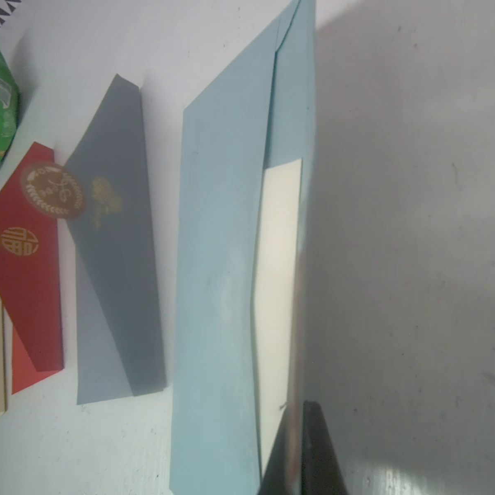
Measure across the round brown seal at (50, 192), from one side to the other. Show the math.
Actual size ≈ 2.6 cm
Edge pixels: (38, 210), (67, 170)
Size in the image = √((67 - 38)² + (210 - 170)²) = 49 px
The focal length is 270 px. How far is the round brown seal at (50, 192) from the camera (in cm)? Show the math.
Depth = focal length × actual size / size in the image = 270 × 2.6 / 49 = 14.3 cm
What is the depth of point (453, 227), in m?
0.103
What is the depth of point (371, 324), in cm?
11.5
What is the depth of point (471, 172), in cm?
10.2
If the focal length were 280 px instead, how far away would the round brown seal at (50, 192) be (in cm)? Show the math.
Depth = focal length × actual size / size in the image = 280 × 2.6 / 49 = 14.9 cm
